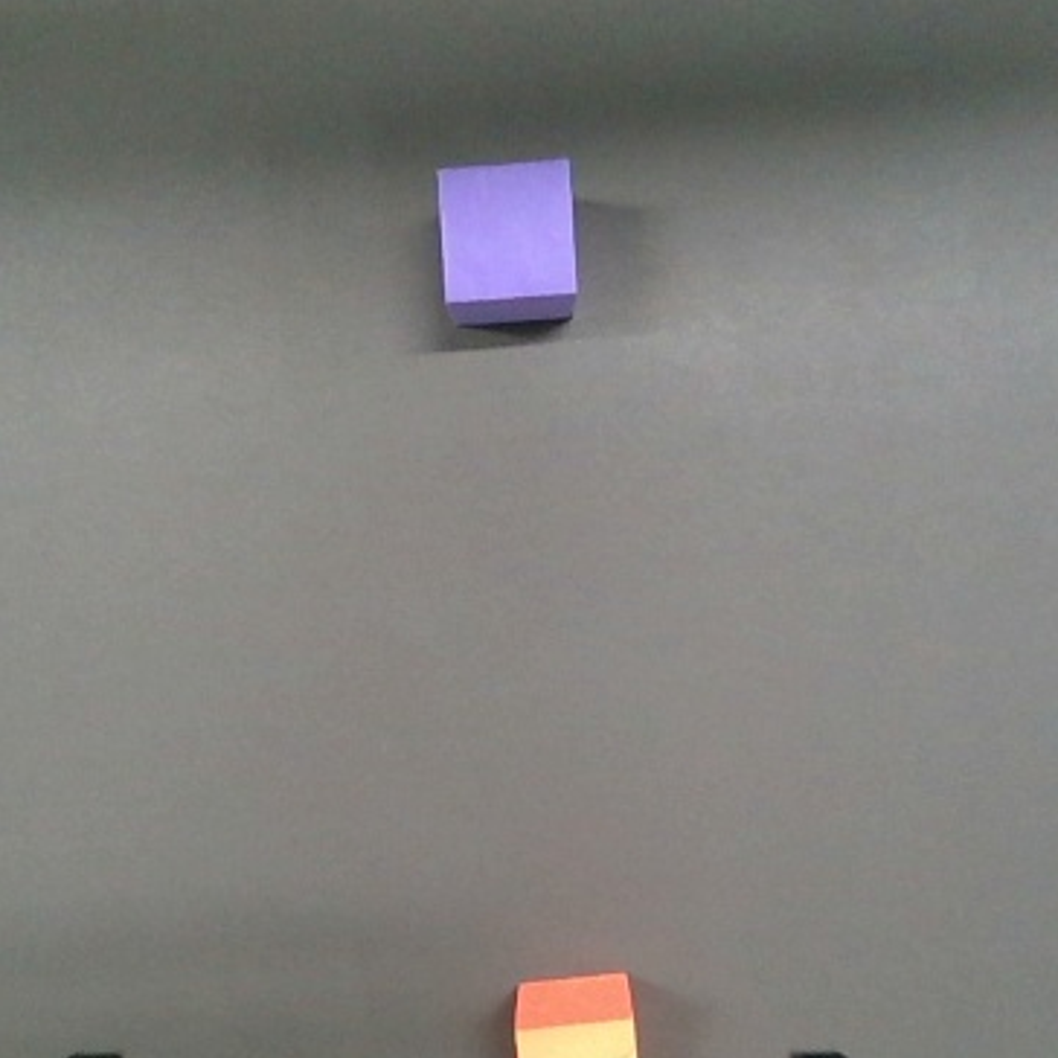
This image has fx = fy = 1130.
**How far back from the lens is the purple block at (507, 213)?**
51.9 centimetres

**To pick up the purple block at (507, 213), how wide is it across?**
6.2 centimetres

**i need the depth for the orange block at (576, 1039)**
56.9 centimetres

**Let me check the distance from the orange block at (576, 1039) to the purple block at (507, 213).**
40.2 centimetres

